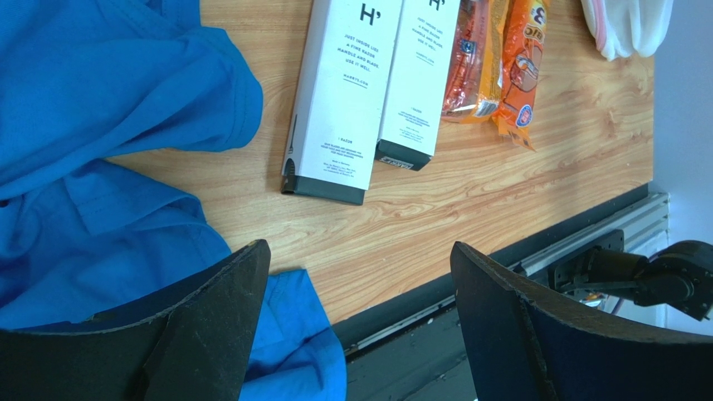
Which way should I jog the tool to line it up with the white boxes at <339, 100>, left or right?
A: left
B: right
A
